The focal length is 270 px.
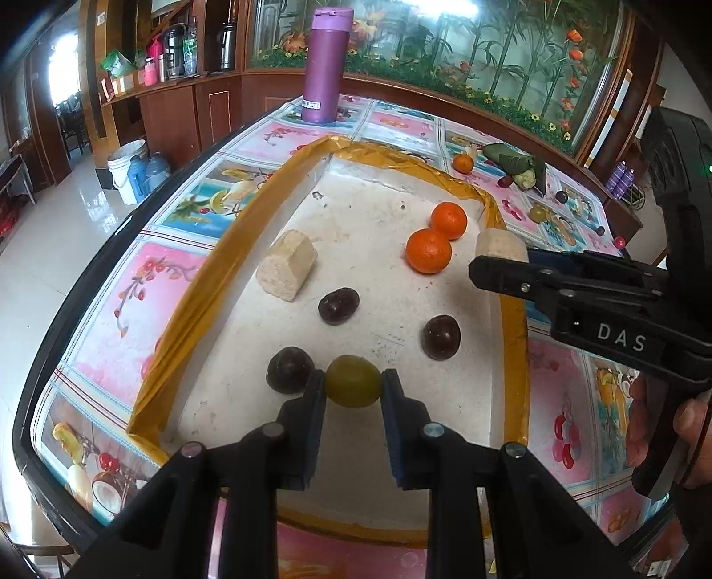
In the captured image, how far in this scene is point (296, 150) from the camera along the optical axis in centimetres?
30.8

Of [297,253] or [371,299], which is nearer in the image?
[297,253]

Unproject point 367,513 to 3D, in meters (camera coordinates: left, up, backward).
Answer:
(-0.008, -0.105, -0.111)

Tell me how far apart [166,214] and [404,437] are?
266 mm

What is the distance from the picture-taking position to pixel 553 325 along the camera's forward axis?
0.09 meters

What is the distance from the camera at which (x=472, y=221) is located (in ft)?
0.87

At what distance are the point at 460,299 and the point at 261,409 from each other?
0.527ft

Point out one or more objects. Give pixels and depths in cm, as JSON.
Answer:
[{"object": "dark plum", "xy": [290, 370], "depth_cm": 12.9}, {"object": "pale cut block", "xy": [287, 271], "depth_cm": 15.7}, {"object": "white tray", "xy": [378, 214], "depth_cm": 24.1}, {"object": "green grape", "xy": [353, 386], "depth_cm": 10.9}]

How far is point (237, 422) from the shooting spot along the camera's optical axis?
0.13m

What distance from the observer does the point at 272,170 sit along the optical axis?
10.66 inches

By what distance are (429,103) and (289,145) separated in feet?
3.33

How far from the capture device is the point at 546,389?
16.9 cm

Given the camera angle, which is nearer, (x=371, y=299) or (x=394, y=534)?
(x=394, y=534)

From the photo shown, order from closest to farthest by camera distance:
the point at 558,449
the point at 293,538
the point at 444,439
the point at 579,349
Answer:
the point at 444,439 < the point at 293,538 < the point at 558,449 < the point at 579,349

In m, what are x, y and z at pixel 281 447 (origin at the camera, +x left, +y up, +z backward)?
(0.020, -0.041, -0.070)

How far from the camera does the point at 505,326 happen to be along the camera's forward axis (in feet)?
0.56

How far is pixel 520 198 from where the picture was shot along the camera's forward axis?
348mm

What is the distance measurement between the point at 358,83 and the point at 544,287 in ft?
4.14
